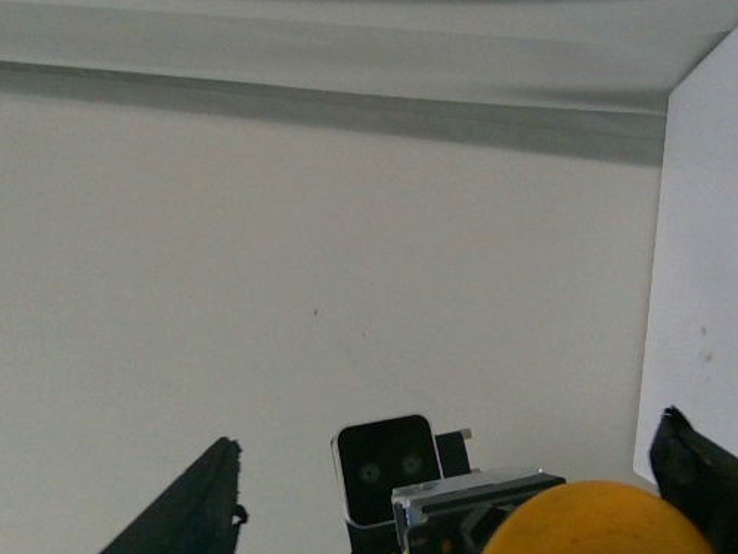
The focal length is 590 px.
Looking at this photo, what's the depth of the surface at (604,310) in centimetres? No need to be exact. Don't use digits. Seventy-four centimetres.
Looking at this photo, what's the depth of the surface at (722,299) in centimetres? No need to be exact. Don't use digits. Fifty-five centimetres.
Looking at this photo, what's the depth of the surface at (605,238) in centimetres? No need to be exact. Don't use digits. Seventy-four centimetres.
